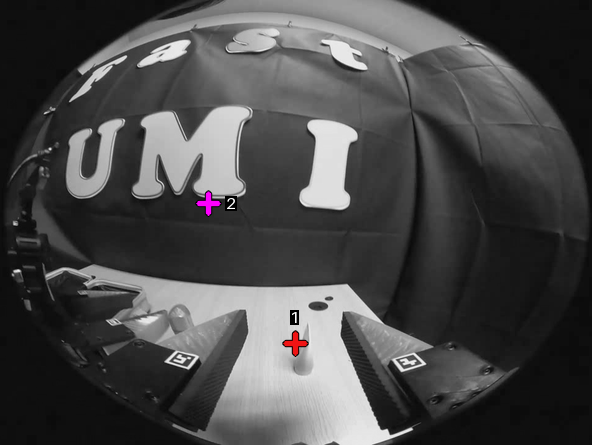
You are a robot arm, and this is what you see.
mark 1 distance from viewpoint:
352 millimetres.
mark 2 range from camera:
512 millimetres.
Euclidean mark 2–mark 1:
458 millimetres.
